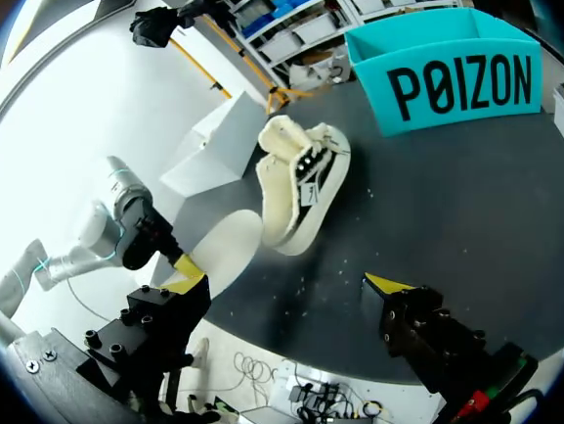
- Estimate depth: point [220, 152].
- roughly 52.4 centimetres
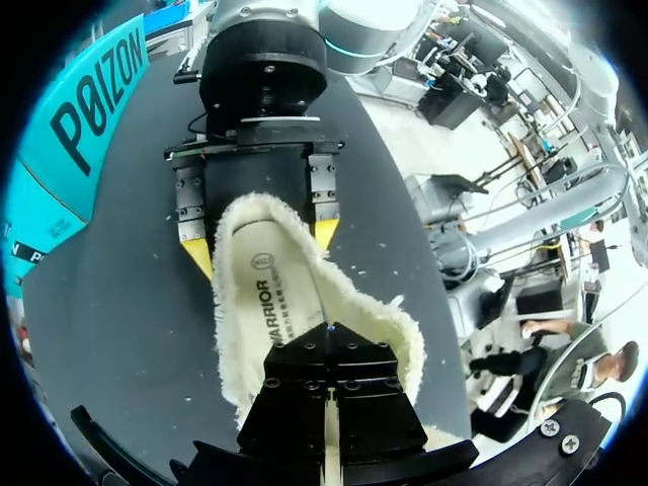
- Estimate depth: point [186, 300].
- roughly 14.5 centimetres
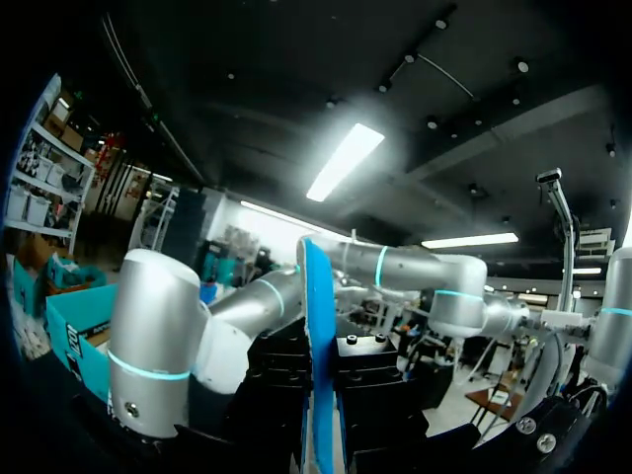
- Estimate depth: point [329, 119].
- roughly 211.3 centimetres
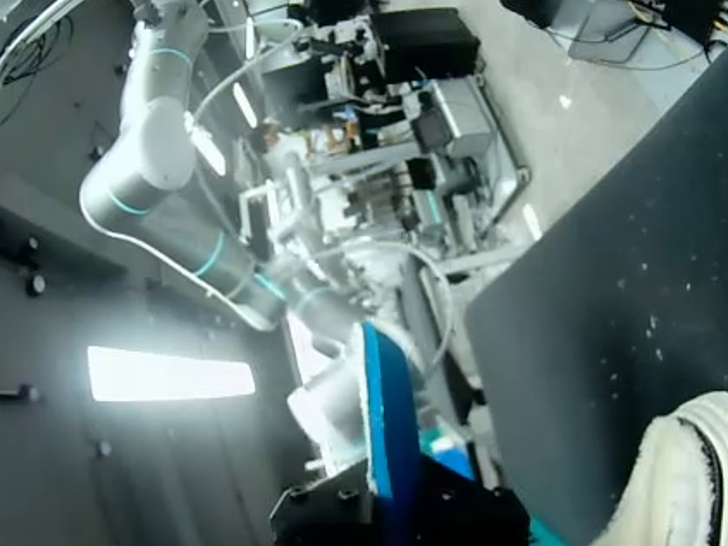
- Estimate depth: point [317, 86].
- roughly 199.3 centimetres
